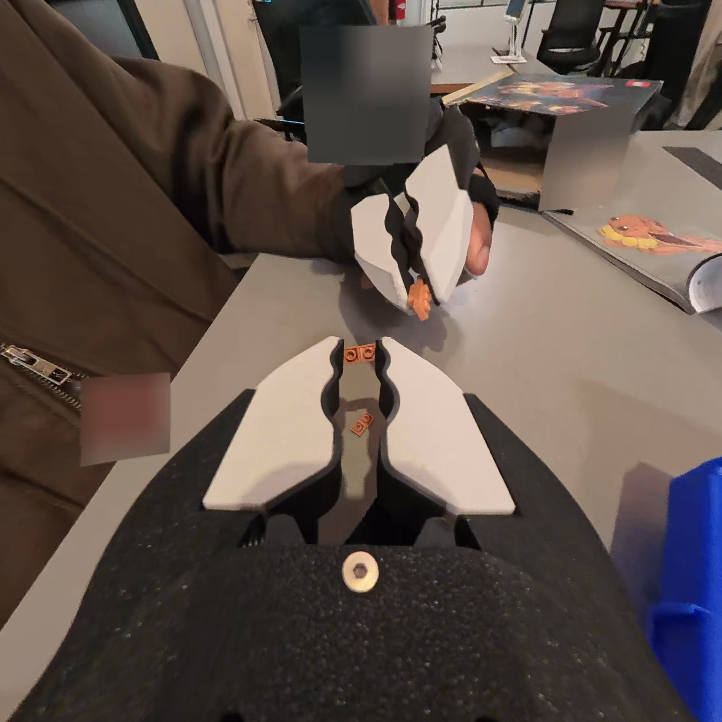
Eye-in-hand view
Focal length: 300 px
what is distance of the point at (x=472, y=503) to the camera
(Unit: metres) 0.065
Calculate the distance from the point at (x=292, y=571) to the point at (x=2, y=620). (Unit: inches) 10.2
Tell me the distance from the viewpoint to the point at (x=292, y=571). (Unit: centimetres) 5.0
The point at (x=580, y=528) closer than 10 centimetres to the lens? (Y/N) Y
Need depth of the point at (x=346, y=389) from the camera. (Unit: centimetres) 22.8
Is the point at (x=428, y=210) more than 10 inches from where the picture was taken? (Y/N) N
